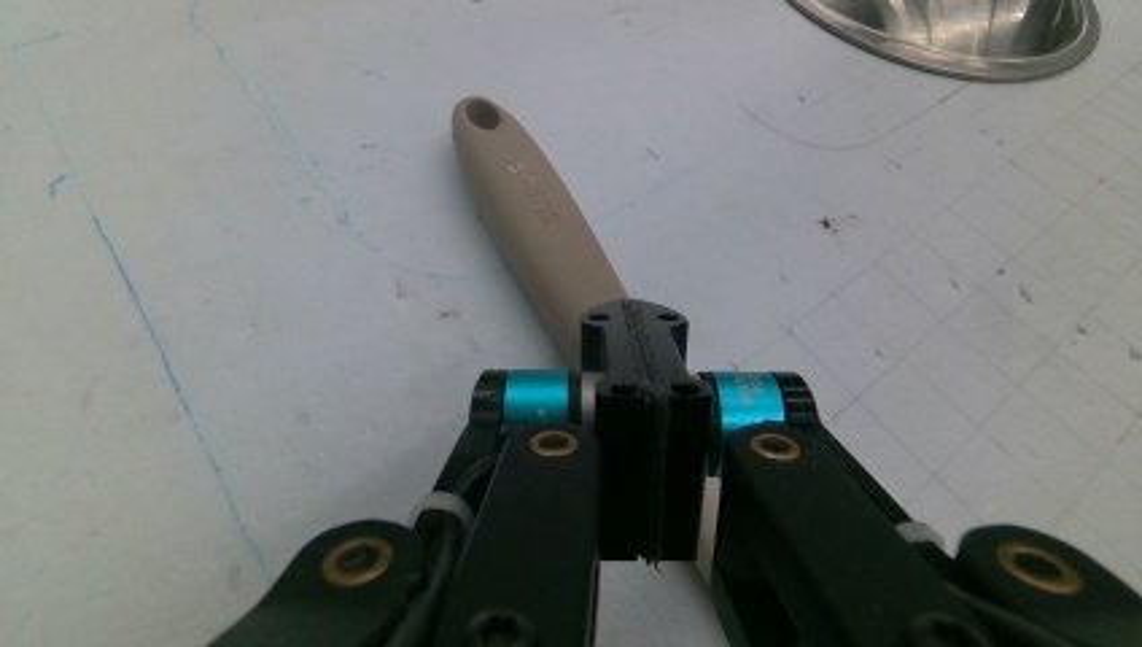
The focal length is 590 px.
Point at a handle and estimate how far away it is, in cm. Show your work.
Location: (553, 252)
Edges: (500, 244), (572, 202)
Span in pixels = √((572 − 500)² + (244 − 202)²) = 83 px
Physical span ≈ 2.1 cm
Distance from the camera = focal length × physical span / span in pixels = 590 × 2.1 / 83 = 14.9 cm
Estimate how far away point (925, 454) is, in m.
0.138
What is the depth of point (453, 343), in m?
0.143
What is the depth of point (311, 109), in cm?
18.3
